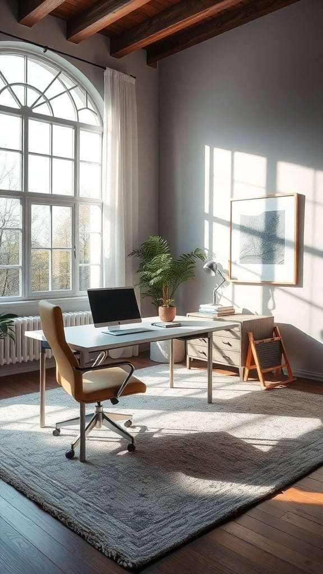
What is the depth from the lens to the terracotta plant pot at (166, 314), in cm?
412.1
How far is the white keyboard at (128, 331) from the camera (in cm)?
361.7
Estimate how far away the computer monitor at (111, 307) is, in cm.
359.4
